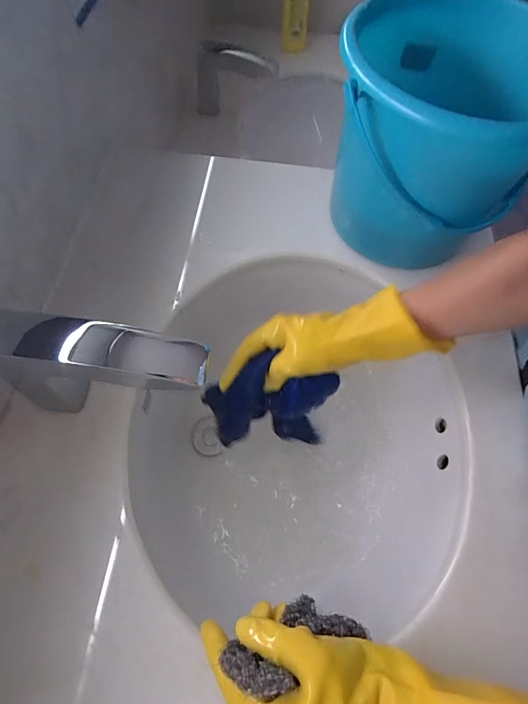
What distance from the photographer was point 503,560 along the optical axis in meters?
0.382

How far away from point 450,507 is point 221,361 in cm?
32.7

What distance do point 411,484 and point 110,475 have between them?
0.362 meters

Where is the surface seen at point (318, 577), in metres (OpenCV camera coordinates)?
(0.065, 0.271, 0.465)

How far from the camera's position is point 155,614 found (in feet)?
1.195

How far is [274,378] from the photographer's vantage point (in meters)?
0.416

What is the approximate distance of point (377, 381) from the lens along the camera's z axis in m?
0.541

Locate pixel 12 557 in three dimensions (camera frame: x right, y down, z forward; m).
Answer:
(-0.238, 0.194, 0.366)

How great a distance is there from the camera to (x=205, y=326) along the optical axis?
51.6cm

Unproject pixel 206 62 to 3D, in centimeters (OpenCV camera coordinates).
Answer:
(-11.9, -60.1, 80.4)

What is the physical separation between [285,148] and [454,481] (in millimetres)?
1036

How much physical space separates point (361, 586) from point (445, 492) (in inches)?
5.75

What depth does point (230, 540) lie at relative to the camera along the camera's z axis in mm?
509

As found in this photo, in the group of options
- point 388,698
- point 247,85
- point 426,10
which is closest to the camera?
point 388,698

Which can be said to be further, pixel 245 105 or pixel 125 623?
pixel 245 105

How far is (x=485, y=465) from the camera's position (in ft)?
1.451

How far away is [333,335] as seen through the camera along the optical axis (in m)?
0.385

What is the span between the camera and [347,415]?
0.558 m

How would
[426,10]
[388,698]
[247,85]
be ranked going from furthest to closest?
1. [247,85]
2. [426,10]
3. [388,698]

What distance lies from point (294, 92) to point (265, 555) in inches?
42.94

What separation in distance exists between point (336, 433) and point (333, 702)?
322mm

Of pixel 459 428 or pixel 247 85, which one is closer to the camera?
pixel 459 428

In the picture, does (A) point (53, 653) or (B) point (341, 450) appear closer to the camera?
(A) point (53, 653)
